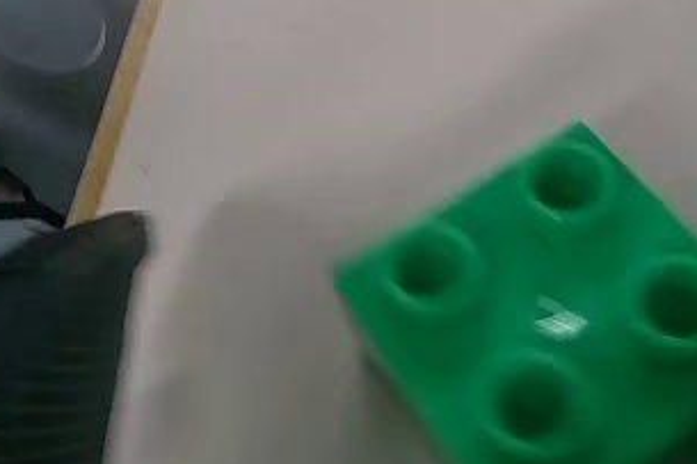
| grip width for the green block at pixel x=551, y=323 | 3 cm |
